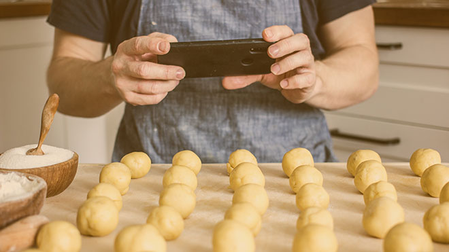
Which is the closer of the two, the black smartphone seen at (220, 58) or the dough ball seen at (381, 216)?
the dough ball
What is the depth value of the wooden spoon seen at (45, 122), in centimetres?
~87.6cm
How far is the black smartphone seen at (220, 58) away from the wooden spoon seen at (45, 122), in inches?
~9.4in
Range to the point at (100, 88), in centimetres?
~112.4cm
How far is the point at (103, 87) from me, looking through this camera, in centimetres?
~111.5cm
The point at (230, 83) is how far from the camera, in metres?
~1.073m
